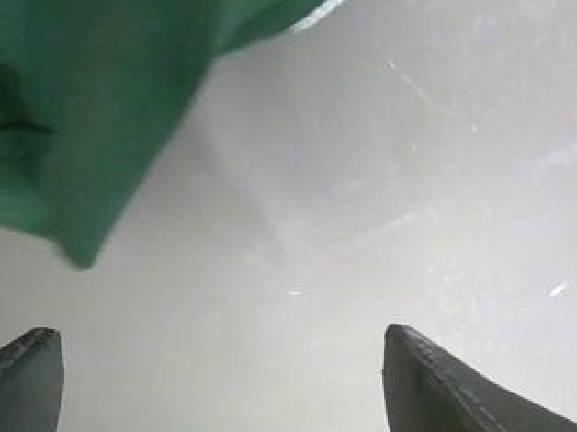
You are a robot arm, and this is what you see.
Prompt: At what distance from the camera does the spot at x=260, y=370 appear? Reply in plain English.
Response: Looks like 206 millimetres.

Prompt: What is the distance between the camera and the spot at x=339, y=410? Reply in plain English.
Response: Looks like 218 millimetres.

Prompt: distance the spot at x=107, y=320 and the spot at x=260, y=370
Reply in plain English.
Response: roughly 47 millimetres

Prompt: which is deeper the spot at x=151, y=212 or the spot at x=107, y=407
Reply in plain English.
Response: The spot at x=107, y=407 is the more distant one.

Prompt: The spot at x=107, y=320 vs the spot at x=169, y=102, which is nearer the lens? Reply in plain English.
Response: It looks like the spot at x=169, y=102 is nearer.

Prompt: camera to the spot at x=239, y=140 distance pls
Reply in plain English.
Response: Looks like 167 millimetres.

